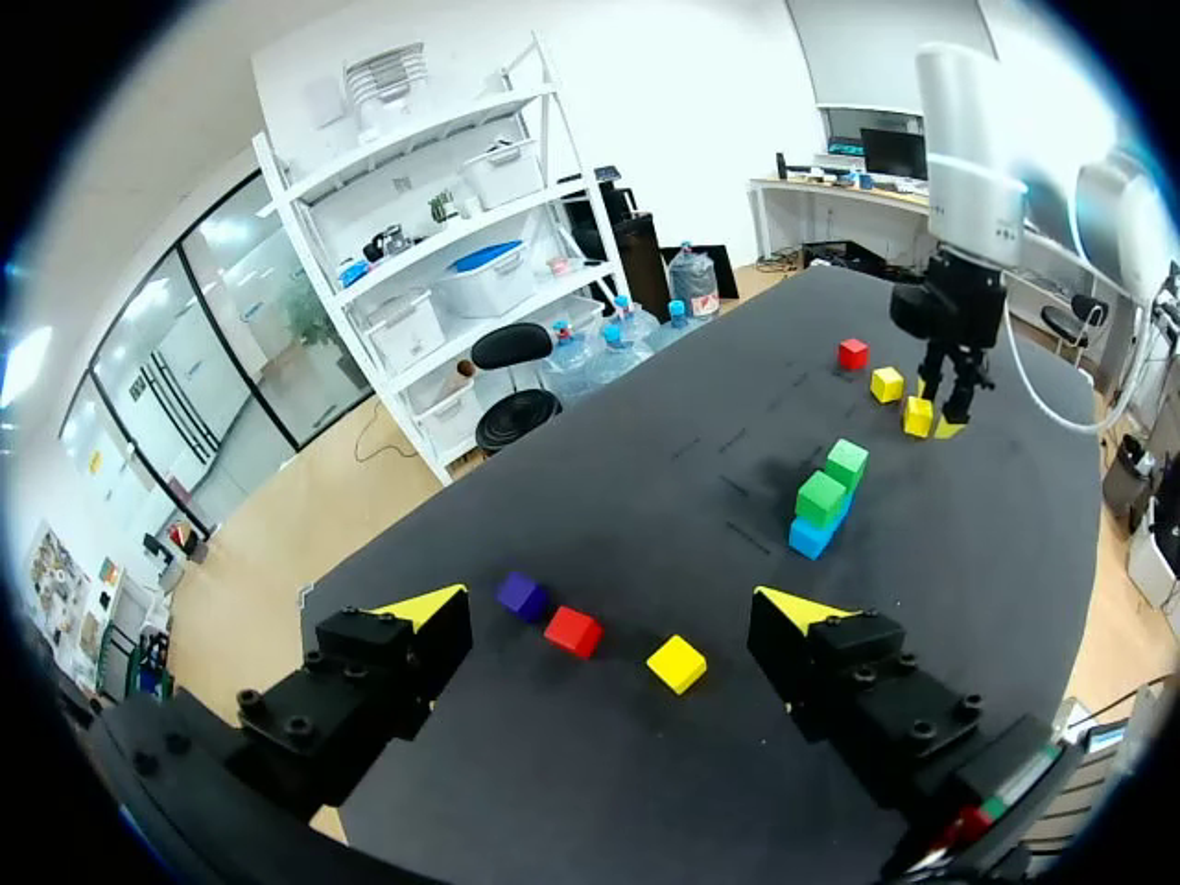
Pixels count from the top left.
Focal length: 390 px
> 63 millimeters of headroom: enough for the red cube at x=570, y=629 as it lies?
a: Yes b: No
a: Yes
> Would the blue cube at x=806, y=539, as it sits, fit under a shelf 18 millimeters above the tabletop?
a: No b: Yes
a: No
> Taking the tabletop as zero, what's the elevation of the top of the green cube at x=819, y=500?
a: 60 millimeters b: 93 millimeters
a: 60 millimeters
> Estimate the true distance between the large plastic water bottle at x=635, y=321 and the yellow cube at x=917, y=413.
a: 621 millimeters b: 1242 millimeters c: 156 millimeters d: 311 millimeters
b: 1242 millimeters
